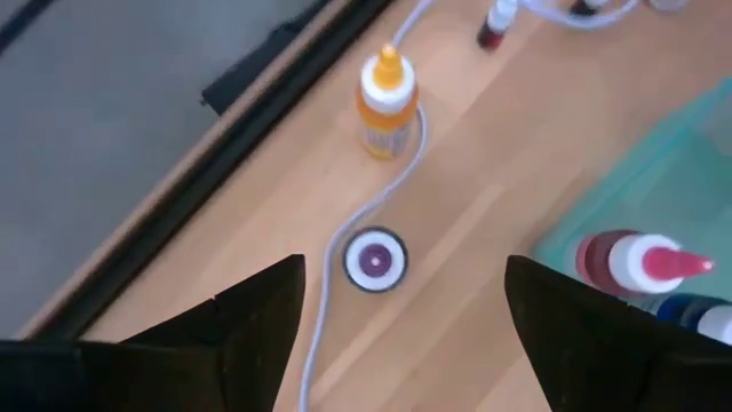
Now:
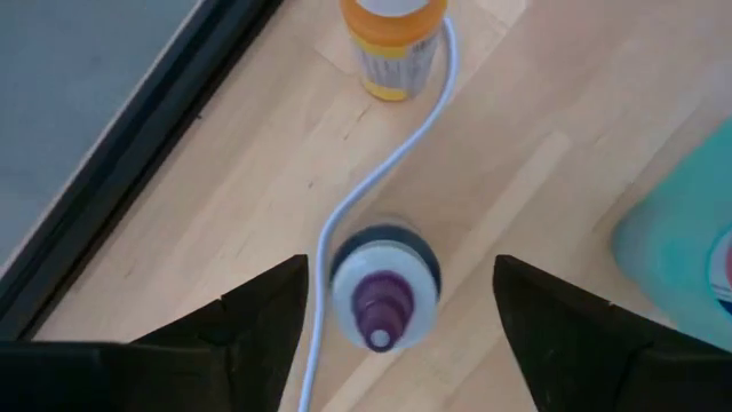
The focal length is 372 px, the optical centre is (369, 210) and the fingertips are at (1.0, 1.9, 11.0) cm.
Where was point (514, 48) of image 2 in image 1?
[465, 128]
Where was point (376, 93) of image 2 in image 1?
[373, 151]
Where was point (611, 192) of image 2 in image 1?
[529, 223]
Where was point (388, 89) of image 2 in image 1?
[380, 150]
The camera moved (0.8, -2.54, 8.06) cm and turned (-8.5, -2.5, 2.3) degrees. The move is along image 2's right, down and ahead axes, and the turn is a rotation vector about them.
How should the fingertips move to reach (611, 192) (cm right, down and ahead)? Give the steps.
Match in image 1: (529, 223)
Lens distortion: small
With the camera's turn undone = (529, 223) rotated by (8.5, 2.5, -2.3) degrees = (549, 160)
Disparity in x = 549 - 611 = -62 px
Pixels from centre = 549 - 369 = 180 px
Depth = (focal length × move right - pixels from centre × move ahead) / disparity = (372 × 0.8 - 180 × 8.06) / (-62) = (297.6 - 1450.8) / (-62) = -1153.2 / (-62) = 18.6 cm
Right of the camera ≈ 12.3 cm
Down from the camera ≈ -0.9 cm
From the fingertips = (right, down, depth) - fingertips = (12.3, -0.9, 18.6) - (1.0, 1.9, 11.0) = (11.3, -2.8, 7.6) cm
If I closed now, would that point be between the fingertips? no
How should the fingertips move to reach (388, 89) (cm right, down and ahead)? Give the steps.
Match in image 1: (380, 150)
Lens distortion: small
With the camera's turn undone = (380, 150) rotated by (8.5, 2.5, -2.3) degrees = (393, 91)
Disparity in x = 393 - 388 = 5 px, too small to triangulate
Estimated depth ≈ 16.3 cm
Right of the camera = (x - centre x) × depth / focal length = (388 - 369) × 16.3 / 372 = 0.8 cm
Down from the camera = (y - centre y) × depth / focal length = (89 - 210) × 16.3 / 372 = -5.3 cm
From the fingertips = (right, down, depth) - fingertips = (0.8, -5.3, 16.3) - (1.0, 1.9, 11.0) = (-0.2, -7.2, 5.3) cm
If I closed now, would that point be between the fingertips? no
